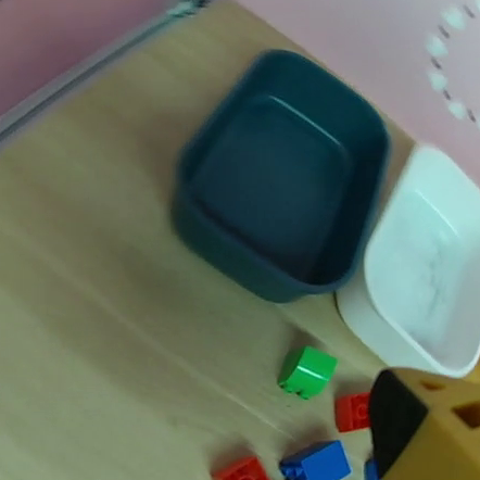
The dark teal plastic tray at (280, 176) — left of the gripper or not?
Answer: nope
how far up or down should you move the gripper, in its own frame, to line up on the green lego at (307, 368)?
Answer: down by 18.9 cm
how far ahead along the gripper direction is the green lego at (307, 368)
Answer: 15.2 cm
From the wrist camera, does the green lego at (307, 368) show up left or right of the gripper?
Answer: right
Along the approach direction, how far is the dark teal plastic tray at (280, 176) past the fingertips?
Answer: 33.3 cm
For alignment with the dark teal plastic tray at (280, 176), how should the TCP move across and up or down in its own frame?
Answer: right by 10.4 cm, then down by 11.9 cm
